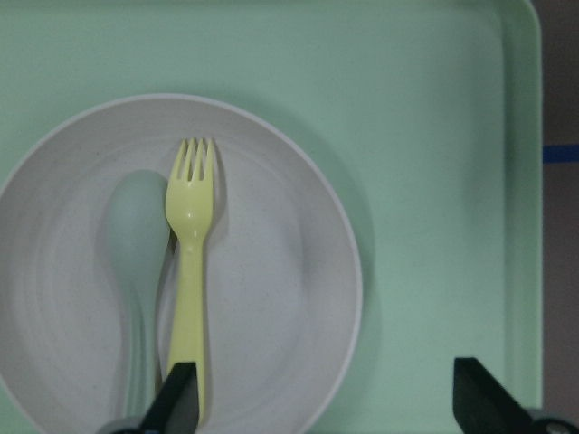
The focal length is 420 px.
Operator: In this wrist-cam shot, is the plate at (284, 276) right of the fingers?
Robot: nope
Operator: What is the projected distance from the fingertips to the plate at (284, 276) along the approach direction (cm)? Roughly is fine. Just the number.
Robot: 8
